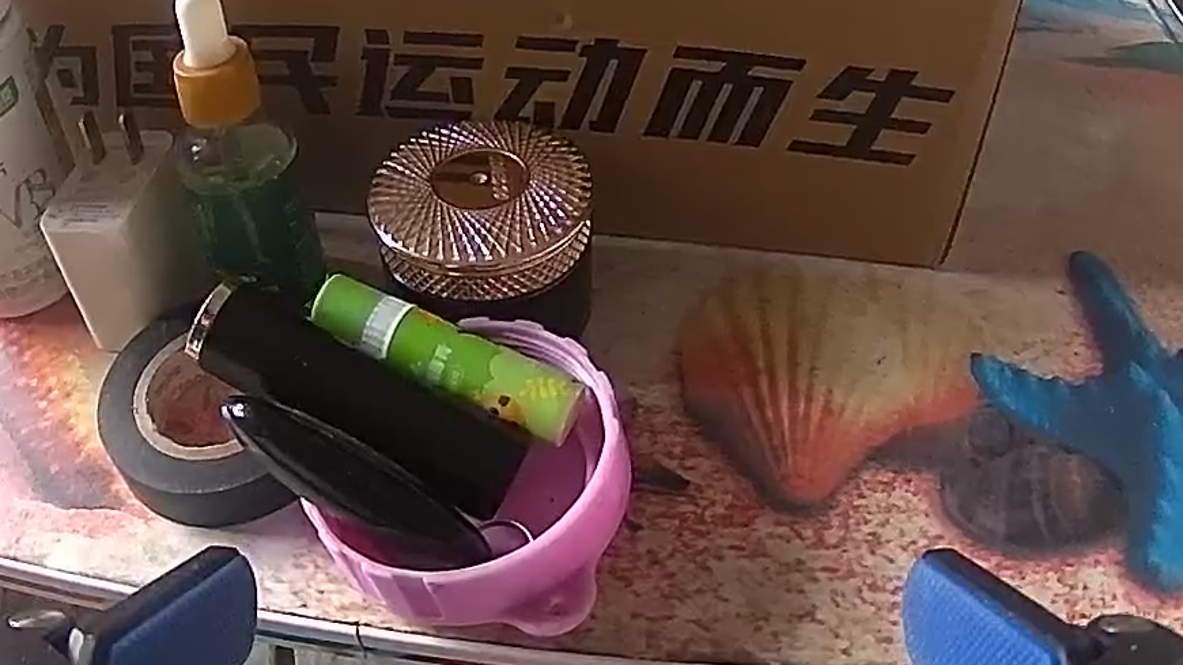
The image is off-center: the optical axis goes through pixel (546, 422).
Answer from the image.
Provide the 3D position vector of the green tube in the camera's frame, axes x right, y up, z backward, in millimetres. (-30, -9, -232)
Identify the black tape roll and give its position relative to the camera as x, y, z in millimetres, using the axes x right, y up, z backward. (-102, -28, -251)
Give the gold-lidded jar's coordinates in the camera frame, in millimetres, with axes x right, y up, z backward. (-22, 23, -249)
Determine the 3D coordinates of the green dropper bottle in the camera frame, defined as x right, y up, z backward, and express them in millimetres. (-86, 42, -250)
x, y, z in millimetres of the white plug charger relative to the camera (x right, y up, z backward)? (-124, 18, -253)
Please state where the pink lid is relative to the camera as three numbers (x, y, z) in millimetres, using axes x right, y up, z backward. (-20, -45, -222)
